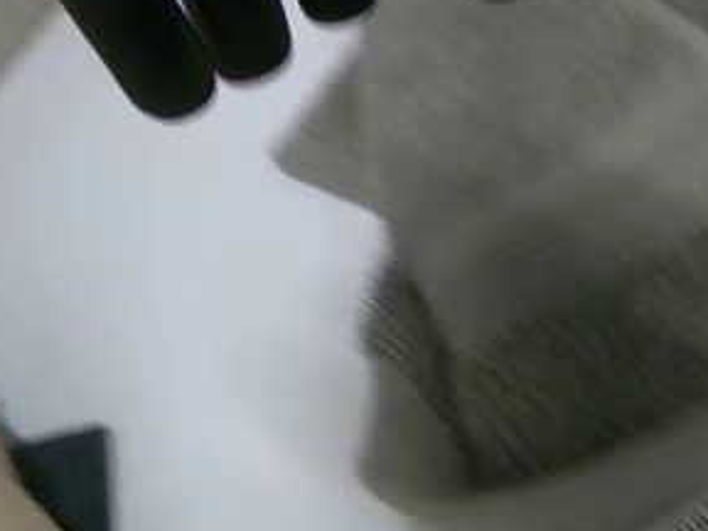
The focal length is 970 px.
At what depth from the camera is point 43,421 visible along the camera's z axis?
1.199 feet

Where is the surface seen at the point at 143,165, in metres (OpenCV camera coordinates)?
(-0.090, -0.043, 0.426)

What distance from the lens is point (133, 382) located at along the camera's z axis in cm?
35.3

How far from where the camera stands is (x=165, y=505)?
312 millimetres

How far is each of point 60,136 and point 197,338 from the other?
0.583 ft

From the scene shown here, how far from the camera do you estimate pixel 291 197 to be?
370mm

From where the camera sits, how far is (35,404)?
37.4cm

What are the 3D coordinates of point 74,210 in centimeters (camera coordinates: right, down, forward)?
(-12.0, -2.5, 43.3)

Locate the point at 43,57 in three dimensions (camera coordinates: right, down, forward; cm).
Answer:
(-17.5, -11.8, 56.2)

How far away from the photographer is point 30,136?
497 millimetres

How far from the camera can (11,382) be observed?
0.390m

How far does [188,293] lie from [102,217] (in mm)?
77

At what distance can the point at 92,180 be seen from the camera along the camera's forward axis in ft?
1.441

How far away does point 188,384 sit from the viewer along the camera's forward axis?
340 mm
